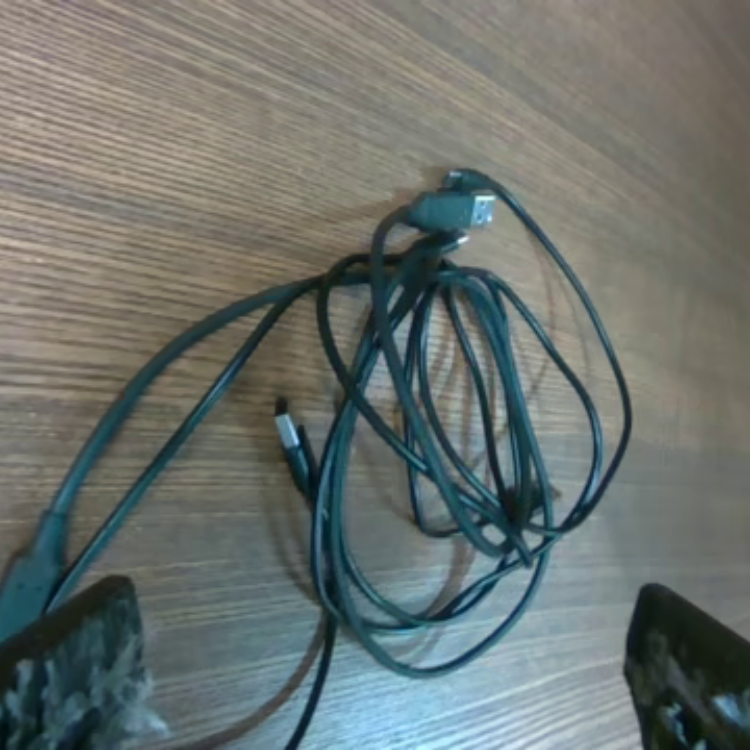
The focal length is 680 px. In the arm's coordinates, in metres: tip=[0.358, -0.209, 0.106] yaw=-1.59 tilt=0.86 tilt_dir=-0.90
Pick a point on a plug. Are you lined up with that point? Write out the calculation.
Plug: at (32, 573)
Where the gripper would land if it went straight down: (96, 513)
Error right in the picture ≈ -0.016 m
Error up in the picture ≈ -0.013 m
Picture right, in the arm's axes = (cos(yaw), sin(yaw)) = (cos(-1.59), sin(-1.59)) = (-0.019, -1.000)
Picture up, in the arm's axes = (-sin(yaw), cos(yaw)) = (1.000, -0.019)
Move = error right × picture right + error up × picture up = -0.016 × (-0.019, -1.000) + (-0.013) × (1.000, -0.019) = (-0.013, 0.016) m
Goal = tip + move = (0.358, -0.209) + (-0.013, 0.016) = (0.345, -0.193) m
Distance to move = √((-0.013)² + 0.016²) = 0.021 m
Lined up (within 0.02 m)? 0.021 ≥ 0.02, so no
